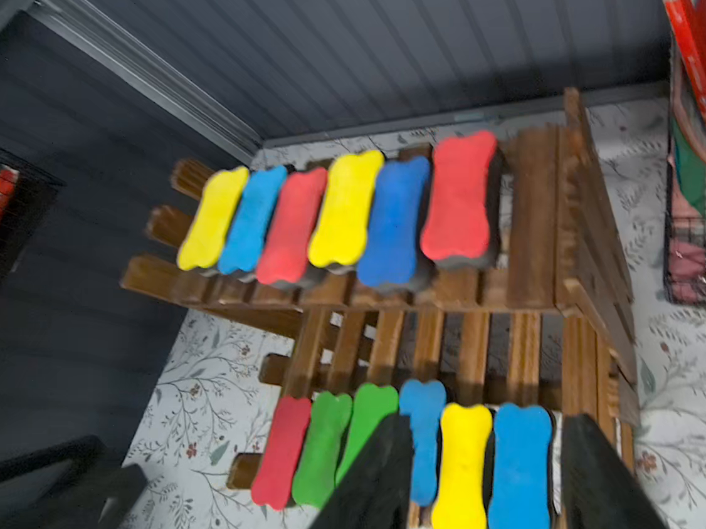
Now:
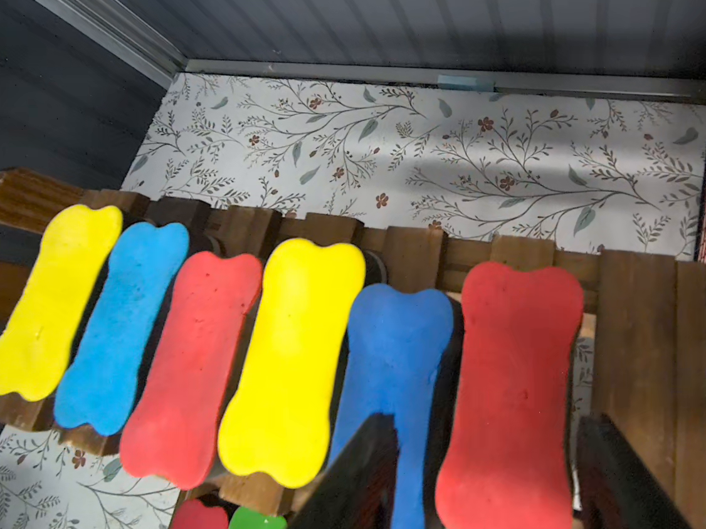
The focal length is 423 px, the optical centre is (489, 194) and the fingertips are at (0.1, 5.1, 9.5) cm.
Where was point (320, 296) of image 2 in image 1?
[359, 177]
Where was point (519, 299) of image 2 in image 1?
[464, 151]
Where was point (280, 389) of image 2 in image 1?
[340, 222]
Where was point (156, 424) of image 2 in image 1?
[274, 255]
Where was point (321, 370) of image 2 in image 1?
[361, 209]
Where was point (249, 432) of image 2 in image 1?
[324, 244]
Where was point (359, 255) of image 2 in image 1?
[380, 154]
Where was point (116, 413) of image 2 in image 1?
[253, 259]
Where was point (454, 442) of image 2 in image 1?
[429, 217]
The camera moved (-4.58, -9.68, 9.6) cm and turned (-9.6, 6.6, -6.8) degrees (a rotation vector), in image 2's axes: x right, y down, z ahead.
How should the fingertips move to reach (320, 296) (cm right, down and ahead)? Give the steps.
Match in image 1: (359, 177)
Lens distortion: small
Without the rotation = (359, 177) rotated by (9.6, -6.6, 6.8) degrees = (307, 83)
Shift in y = 83 - 296 = -213 px
Pixels from centre = 83 - 194 = -111 px
Depth = (focal length * move down - pixels from centre * move ahead) / shift = (423 * (-9.68) - (-111) * 9.6) / (-213) = (-4094.64 - (-1065.6)) / (-213) = -3029.04 / (-213) = 14.2 cm
Right of the camera ~ -5.7 cm
Down from the camera ~ 3.2 cm
From the fingertips = (right, down, depth) - fingertips = (-5.7, 3.2, 14.2) - (0.1, 5.1, 9.5) = (-5.8, -1.9, 4.7) cm
Between the fingers? no
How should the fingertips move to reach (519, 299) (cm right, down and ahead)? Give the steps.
Match in image 1: (464, 151)
Lens distortion: small
Without the rotation = (464, 151) rotated by (9.6, -6.6, 6.8) degrees = (423, 71)
Shift in y = 71 - 299 = -228 px
Pixels from centre = 71 - 194 = -123 px
Depth = (focal length * move down - pixels from centre * move ahead) / shift = (423 * (-9.68) - (-123) * 9.6) / (-228) = (-4094.64 - (-1180.8)) / (-228) = -2913.84 / (-228) = 12.8 cm
Right of the camera ~ 0.9 cm
Down from the camera ~ 3.0 cm
From the fingertips = (right, down, depth) - fingertips = (0.9, 3.0, 12.8) - (0.1, 5.1, 9.5) = (0.8, -2.1, 3.3) cm
Between the fingers? no
